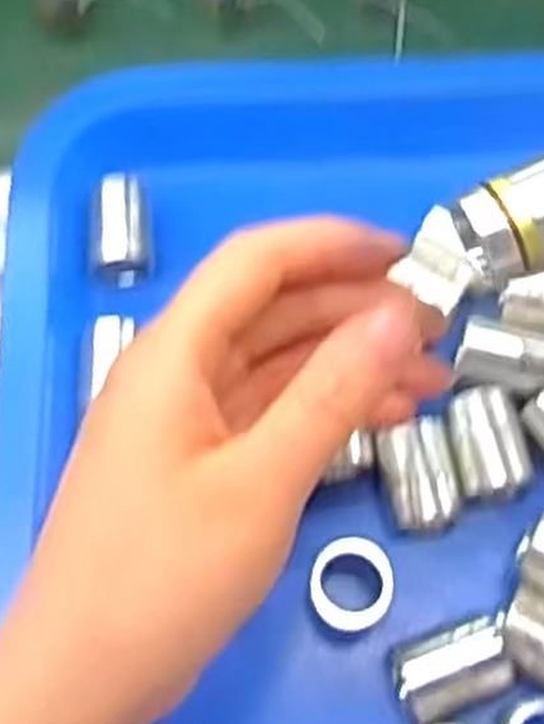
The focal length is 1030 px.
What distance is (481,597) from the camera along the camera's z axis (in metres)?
0.32

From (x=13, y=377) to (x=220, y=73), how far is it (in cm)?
14.2

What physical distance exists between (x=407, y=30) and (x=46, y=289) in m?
0.18

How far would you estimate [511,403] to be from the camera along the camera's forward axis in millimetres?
326

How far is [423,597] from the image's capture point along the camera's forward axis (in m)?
0.32

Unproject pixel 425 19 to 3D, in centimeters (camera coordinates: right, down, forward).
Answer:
(6.2, -13.9, 40.5)

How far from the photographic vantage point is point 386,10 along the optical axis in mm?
407

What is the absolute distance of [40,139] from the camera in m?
0.34

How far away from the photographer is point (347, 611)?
29.5 centimetres

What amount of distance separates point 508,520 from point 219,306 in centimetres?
14.0

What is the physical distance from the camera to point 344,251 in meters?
0.25

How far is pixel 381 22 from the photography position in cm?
40.6

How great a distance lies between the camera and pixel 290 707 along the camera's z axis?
0.31 meters

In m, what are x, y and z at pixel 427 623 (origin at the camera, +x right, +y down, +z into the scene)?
(0.047, 0.078, 0.320)

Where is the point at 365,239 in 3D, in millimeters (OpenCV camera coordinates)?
(23, -30, 248)
